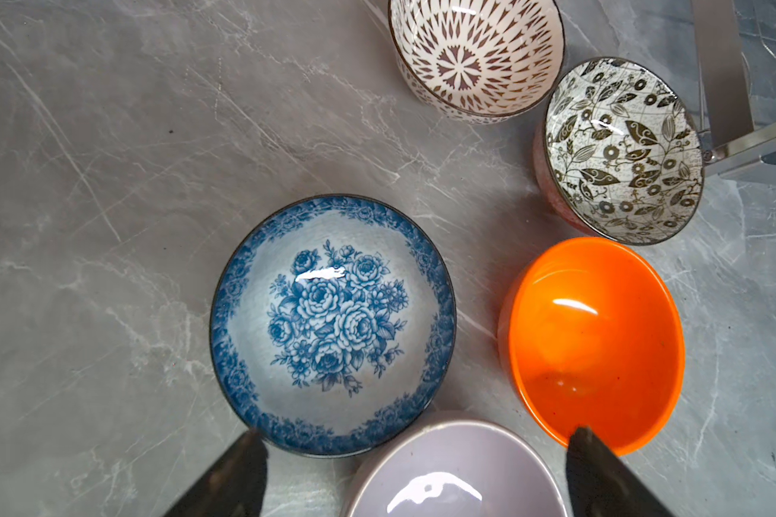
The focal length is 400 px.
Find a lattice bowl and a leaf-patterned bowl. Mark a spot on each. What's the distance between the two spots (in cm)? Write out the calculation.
Lattice bowl: pixel (474, 10), depth ≈ 28.3 cm
Leaf-patterned bowl: pixel (616, 156), depth ≈ 30.0 cm
Offset in the image plane ≈ 14.4 cm
Depth offset = 30.0 − 28.3 = 1.7 cm
Straight-line distance = √(offset in the image plane² + depth offset²) = √(14.4² + 1.7²) = 14.5 cm
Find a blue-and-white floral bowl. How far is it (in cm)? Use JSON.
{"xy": [335, 302], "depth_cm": 24.2}
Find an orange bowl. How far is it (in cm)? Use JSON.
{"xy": [592, 344], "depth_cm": 26.1}
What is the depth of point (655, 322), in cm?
24.2
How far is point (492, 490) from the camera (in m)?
0.229
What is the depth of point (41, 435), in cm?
20.4
